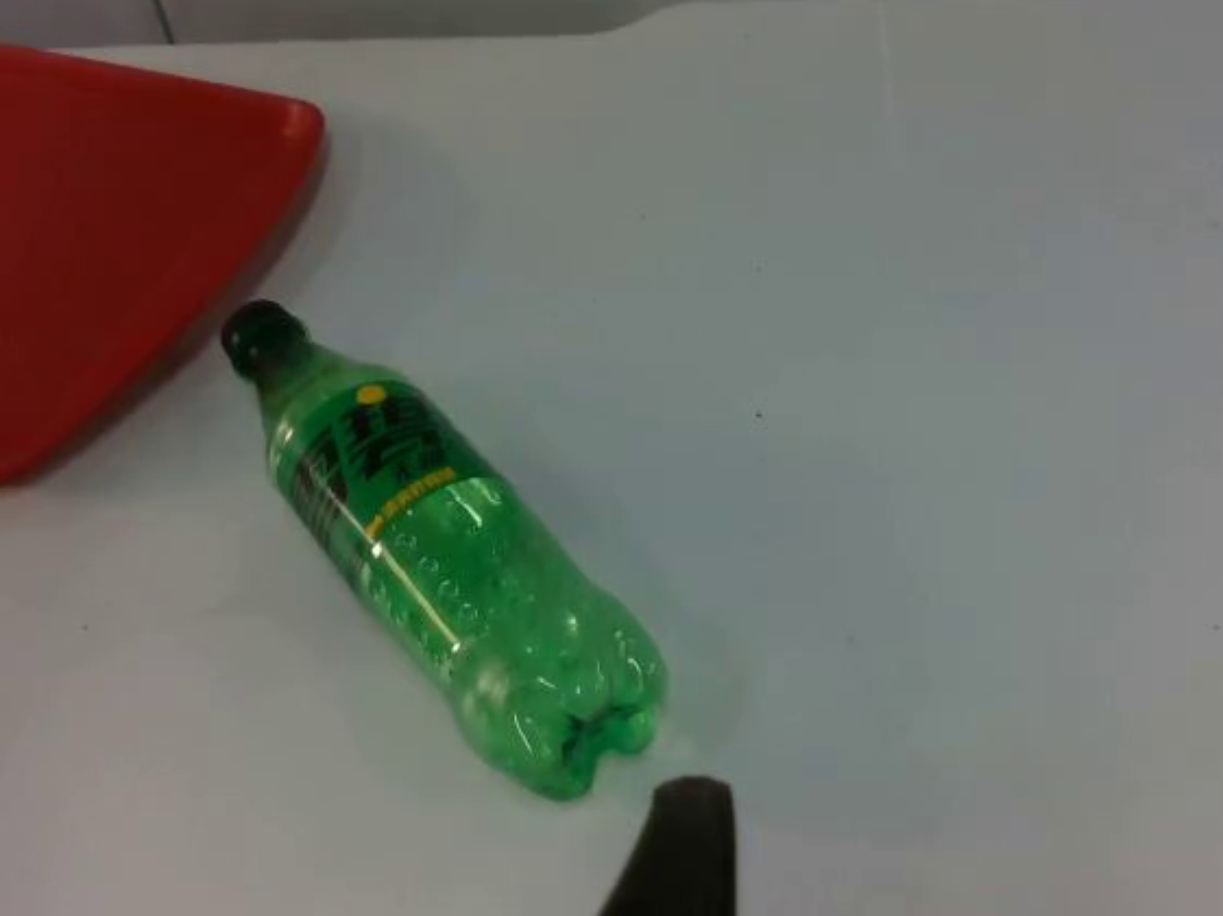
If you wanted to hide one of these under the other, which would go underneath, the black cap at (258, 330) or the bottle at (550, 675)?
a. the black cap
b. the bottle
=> a
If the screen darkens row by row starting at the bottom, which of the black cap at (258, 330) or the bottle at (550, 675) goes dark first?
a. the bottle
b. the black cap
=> a
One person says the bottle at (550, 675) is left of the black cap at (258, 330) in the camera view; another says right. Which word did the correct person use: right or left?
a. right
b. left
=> a
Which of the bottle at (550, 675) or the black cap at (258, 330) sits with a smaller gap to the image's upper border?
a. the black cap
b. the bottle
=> a
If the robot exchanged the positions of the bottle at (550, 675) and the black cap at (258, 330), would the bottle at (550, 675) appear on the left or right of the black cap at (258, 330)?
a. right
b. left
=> b
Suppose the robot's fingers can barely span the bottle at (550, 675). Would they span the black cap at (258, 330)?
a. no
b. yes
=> b
